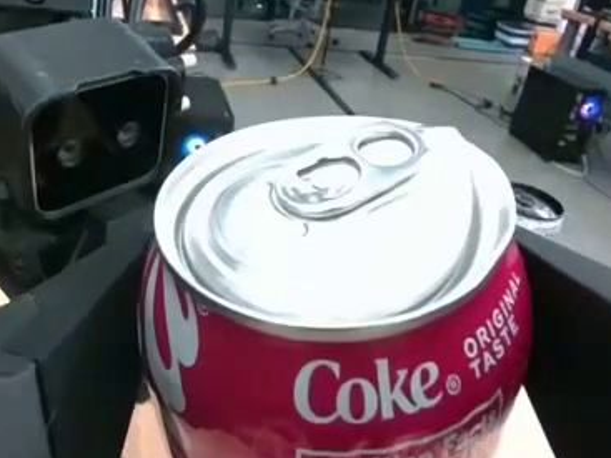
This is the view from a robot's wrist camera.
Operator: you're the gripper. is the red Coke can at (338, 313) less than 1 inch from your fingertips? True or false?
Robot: False
